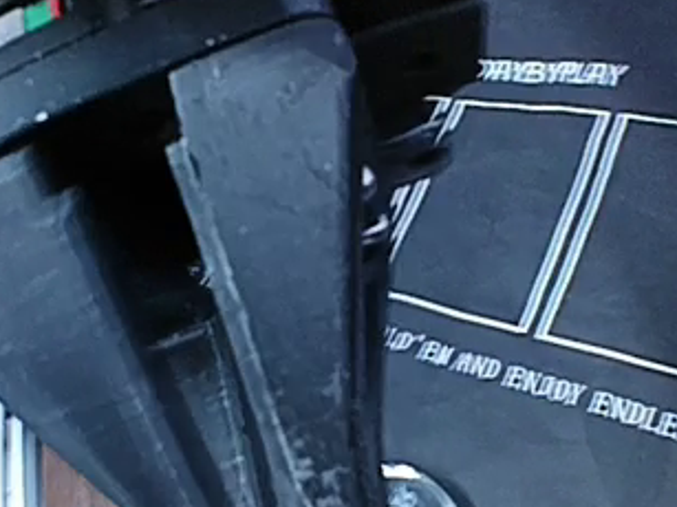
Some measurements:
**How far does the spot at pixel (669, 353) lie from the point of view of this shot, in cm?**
22.0

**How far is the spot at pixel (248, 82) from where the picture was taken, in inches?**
3.2

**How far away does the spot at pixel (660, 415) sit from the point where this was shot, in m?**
0.212

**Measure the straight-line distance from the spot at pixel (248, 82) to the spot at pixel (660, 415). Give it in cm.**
18.3

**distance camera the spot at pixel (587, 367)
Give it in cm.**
23.4

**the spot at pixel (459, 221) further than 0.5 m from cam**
nope

